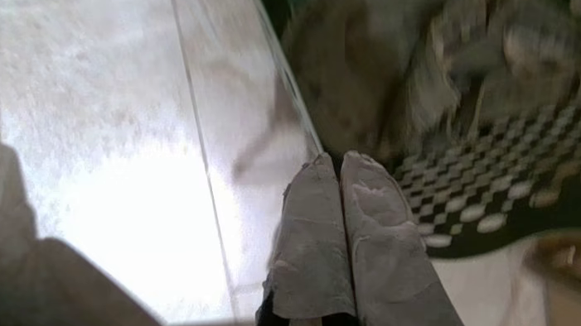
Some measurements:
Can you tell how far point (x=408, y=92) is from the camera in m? 0.50m
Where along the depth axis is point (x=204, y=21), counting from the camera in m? 0.58m
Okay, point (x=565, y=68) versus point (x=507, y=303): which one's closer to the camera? point (x=565, y=68)
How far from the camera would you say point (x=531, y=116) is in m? 0.53m
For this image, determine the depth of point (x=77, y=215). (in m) 0.57m
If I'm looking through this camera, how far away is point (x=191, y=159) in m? 0.58m
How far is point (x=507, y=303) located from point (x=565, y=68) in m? 0.30m
